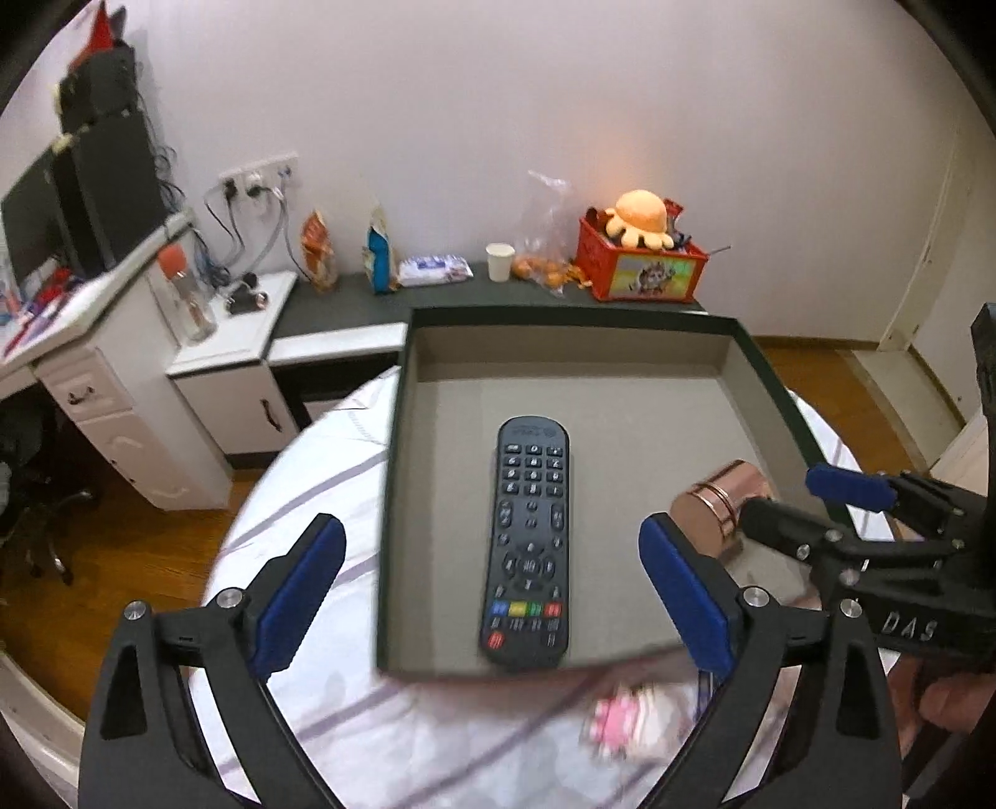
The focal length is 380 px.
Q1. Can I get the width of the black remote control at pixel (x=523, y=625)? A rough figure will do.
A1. Close to 4 cm.

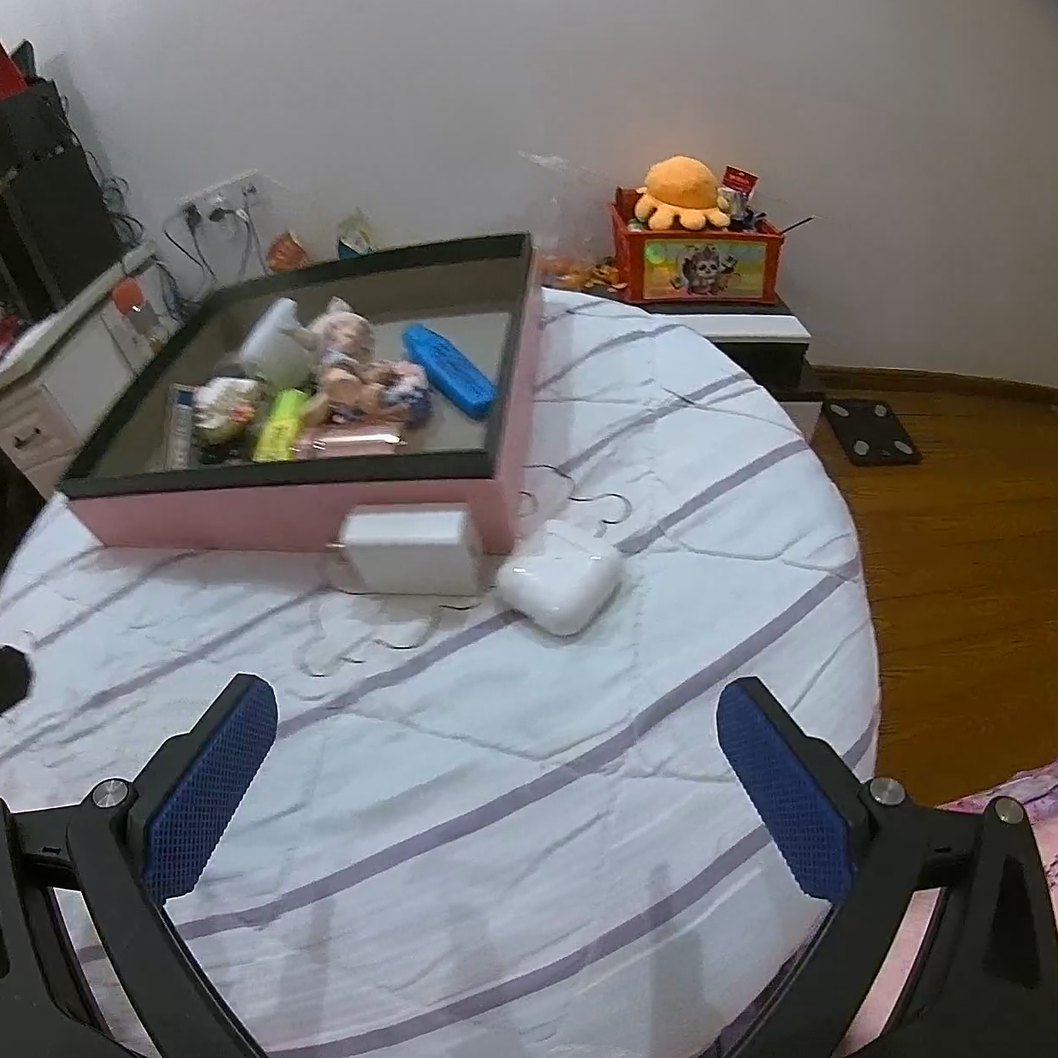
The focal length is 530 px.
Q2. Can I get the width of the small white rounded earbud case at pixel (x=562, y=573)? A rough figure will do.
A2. Close to 4 cm.

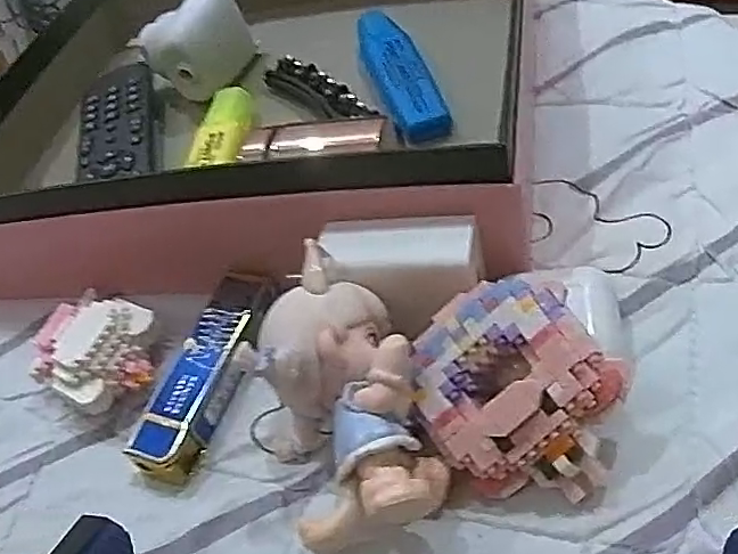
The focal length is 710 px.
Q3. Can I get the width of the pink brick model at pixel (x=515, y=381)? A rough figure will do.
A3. Close to 6 cm.

